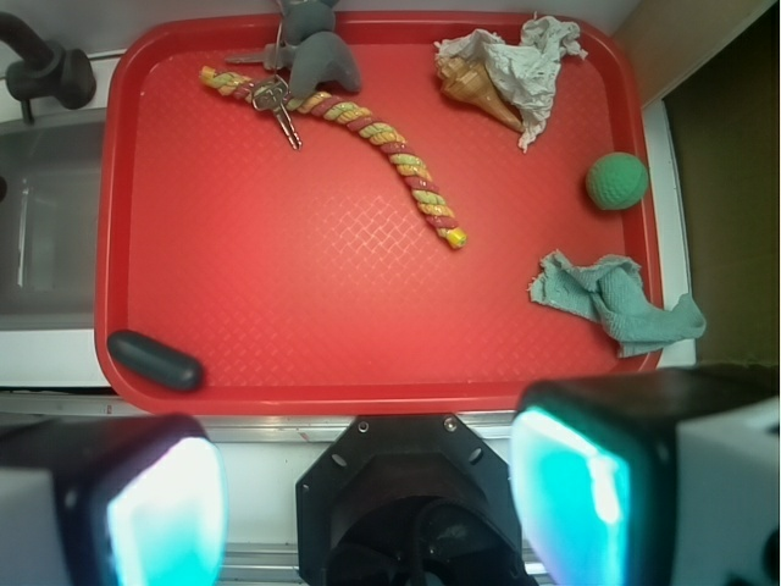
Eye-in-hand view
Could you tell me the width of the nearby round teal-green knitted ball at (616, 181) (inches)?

1.7 in.

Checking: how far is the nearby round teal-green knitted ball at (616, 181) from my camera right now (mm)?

273 mm.

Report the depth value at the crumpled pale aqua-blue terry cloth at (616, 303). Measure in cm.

27.6 cm.

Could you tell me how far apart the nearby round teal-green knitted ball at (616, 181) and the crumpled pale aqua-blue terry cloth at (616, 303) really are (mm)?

86 mm.

